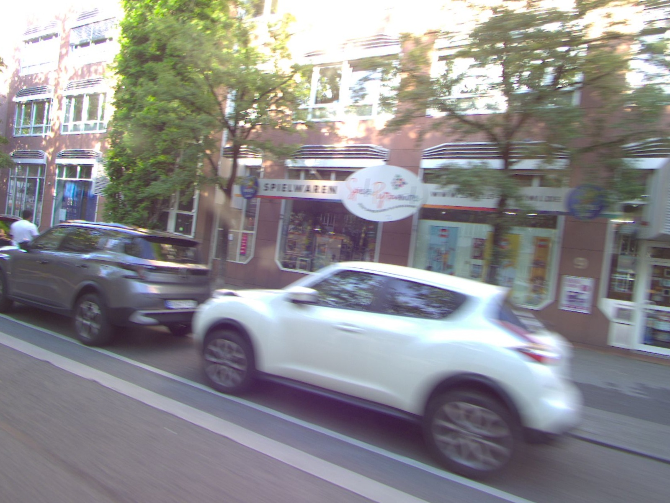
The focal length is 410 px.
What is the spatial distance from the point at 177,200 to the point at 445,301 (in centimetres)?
1401

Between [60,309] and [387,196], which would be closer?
[60,309]

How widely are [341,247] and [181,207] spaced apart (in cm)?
844

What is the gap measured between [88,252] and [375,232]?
30.0ft

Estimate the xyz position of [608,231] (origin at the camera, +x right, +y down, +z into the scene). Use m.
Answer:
(6.84, -0.47, 10.66)

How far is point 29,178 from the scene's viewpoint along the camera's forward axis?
23158mm

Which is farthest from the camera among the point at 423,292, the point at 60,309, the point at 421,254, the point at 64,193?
the point at 64,193

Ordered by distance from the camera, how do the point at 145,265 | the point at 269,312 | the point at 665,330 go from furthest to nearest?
the point at 665,330 > the point at 145,265 > the point at 269,312

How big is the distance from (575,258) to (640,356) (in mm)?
2613

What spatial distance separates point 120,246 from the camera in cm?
558

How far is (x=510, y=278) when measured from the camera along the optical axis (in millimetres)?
11747

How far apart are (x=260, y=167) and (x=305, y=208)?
2279mm

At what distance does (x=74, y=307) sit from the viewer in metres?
5.64

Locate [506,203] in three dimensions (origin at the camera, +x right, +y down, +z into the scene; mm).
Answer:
(3756, -1021, 9278)

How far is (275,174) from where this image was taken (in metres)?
15.3

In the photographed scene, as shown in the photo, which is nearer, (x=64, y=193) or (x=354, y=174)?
(x=354, y=174)

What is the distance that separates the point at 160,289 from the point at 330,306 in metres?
2.75

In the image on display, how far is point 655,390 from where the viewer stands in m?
7.11

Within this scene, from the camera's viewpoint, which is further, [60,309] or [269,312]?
[60,309]

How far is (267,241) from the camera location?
1535 cm

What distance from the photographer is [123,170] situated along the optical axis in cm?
1661

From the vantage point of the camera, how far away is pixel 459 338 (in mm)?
3487

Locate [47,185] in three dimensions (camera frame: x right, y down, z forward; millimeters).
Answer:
(-15882, -3480, 22267)
